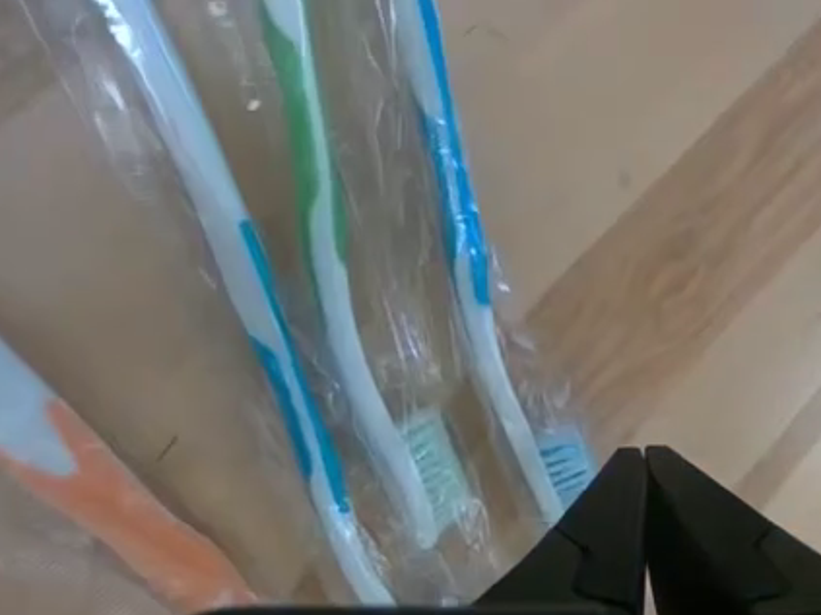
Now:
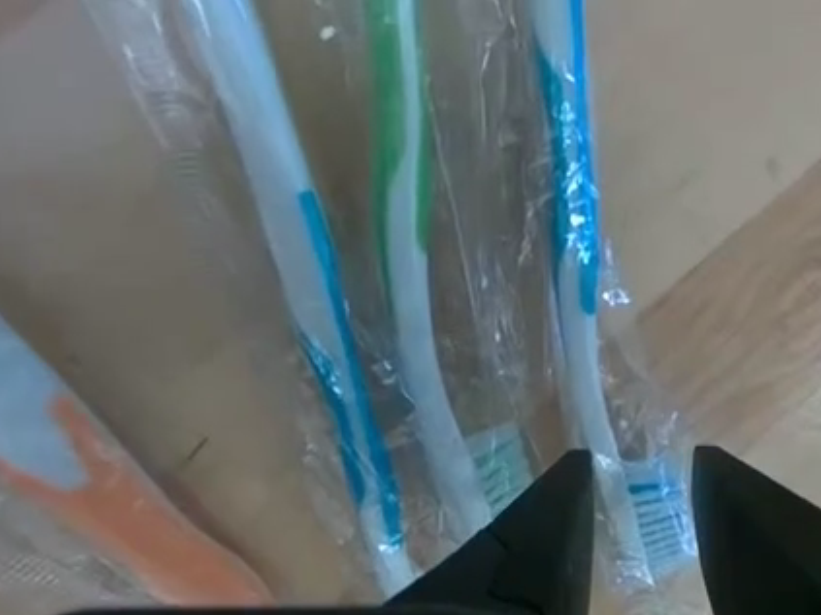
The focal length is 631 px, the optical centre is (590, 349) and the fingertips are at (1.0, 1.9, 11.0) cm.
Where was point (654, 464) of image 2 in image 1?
[557, 430]
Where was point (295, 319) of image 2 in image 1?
[243, 324]
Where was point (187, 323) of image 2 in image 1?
[154, 334]
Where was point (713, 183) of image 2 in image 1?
[575, 196]
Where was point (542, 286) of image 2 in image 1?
[443, 285]
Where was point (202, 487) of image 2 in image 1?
[176, 479]
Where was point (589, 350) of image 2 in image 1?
[489, 335]
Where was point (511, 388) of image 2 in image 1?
[425, 371]
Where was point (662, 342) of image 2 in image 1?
[554, 329]
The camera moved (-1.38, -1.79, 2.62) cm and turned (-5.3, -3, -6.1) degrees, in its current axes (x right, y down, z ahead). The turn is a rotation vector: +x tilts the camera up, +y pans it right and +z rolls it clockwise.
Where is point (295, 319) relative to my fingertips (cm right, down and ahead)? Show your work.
In image 1: (243, 324)
Lens distortion: small
Without the rotation = (243, 324) rotated by (5.3, 3, 6.1) degrees = (289, 232)
Shift in y = 232 − 319 = -87 px
Pixels from centre = 232 − 349 = -117 px
Depth = (focal length × move down − pixels from centre × move ahead) ÷ shift = (631 × (-1.79) − (-117) × 2.62) ÷ (-87) = (-1129.49 − (-306.54)) ÷ (-87) = -822.95 ÷ (-87) = 9.5 cm
Right of the camera = (x − centre x) × depth ÷ focal length = (295 − 590) × 9.5 ÷ 631 = -4.4 cm
Down from the camera = (y − centre y) × depth ÷ focal length = (319 − 349) × 9.5 ÷ 631 = -0.5 cm
Offset = (right, down, depth) − fingertips = (-4.4, -0.5, 9.5) − (1.0, 1.9, 11.0) = (-5.4, -2.4, -1.5) cm
Would the fingertips close on that exact spot? no
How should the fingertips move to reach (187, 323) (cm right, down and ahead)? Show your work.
In image 1: (154, 334)
Lens distortion: small
Without the rotation = (154, 334) rotated by (5.3, 3, 6.1) degrees = (204, 233)
Shift in y = 233 − 323 = -90 px
Pixels from centre = 233 − 349 = -116 px
Depth = (focal length × move down − pixels from centre × move ahead) ÷ shift = (631 × (-1.79) − (-116) × 2.62) ÷ (-90) = (-1129.49 − (-303.92)) ÷ (-90) = -825.57 ÷ (-90) = 9.2 cm
Right of the camera = (x − centre x) × depth ÷ focal length = (187 − 590) × 9.2 ÷ 631 = -5.9 cm
Down from the camera = (y − centre y) × depth ÷ focal length = (323 − 349) × 9.2 ÷ 631 = -0.4 cm
Offset = (right, down, depth) − fingertips = (-5.9, -0.4, 9.2) − (1.0, 1.9, 11.0) = (-6.9, -2.3, -1.8) cm
Would the fingertips close on that exact spot? no
